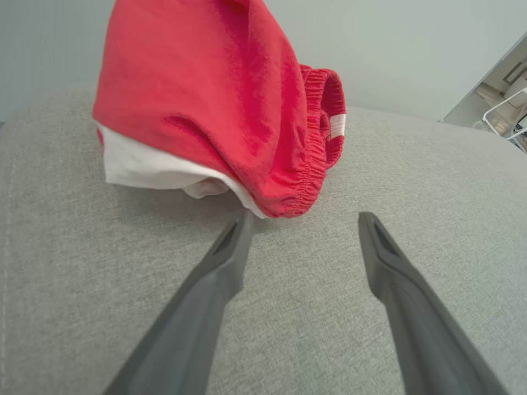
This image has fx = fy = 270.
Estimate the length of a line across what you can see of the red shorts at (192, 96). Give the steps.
True size ~ 15.3 cm
Edge pixels: (98, 79), (345, 124)
Size in the image = sqrt((345 - 98)**2 + (124 - 79)**2) = 251 px
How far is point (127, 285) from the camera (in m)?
0.129
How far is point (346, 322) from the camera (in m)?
0.149
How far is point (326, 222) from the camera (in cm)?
19.3
